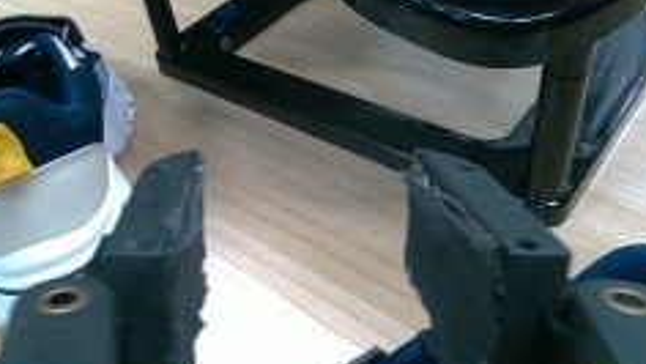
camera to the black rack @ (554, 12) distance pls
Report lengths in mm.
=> Approximately 202 mm.
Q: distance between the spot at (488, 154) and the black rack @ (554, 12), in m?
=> I'd say 0.097 m.
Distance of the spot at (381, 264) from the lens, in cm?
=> 26.6 cm, roughly.
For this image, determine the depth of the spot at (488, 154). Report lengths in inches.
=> About 11.4 in from the camera.
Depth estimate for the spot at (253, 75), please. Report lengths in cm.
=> I'd estimate 36.0 cm.
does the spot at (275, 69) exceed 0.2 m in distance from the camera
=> yes
